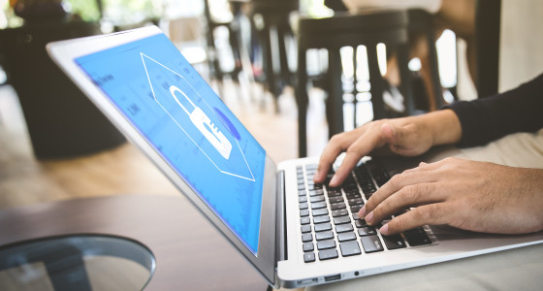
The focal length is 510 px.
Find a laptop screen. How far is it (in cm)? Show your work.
Pixel: (186, 127)
Edge pixels: (116, 48), (258, 243)
Size in the image = sqrt((258 - 116)^2 + (243 - 48)^2) = 241 px
Real size: about 18.4 cm
Depth = focal length * real size / size in the image = 510 * 18.4 / 241 = 38.9 cm
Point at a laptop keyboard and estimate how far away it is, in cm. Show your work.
Pixel: (342, 216)
Edge pixels: (298, 199), (431, 243)
Size in the image = sqrt((431 - 298)^2 + (243 - 199)^2) = 140 px
Real size: about 12.1 cm
Depth = focal length * real size / size in the image = 510 * 12.1 / 140 = 44.1 cm
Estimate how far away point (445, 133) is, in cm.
54.5
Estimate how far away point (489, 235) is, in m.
0.383
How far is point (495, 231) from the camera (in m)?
0.381
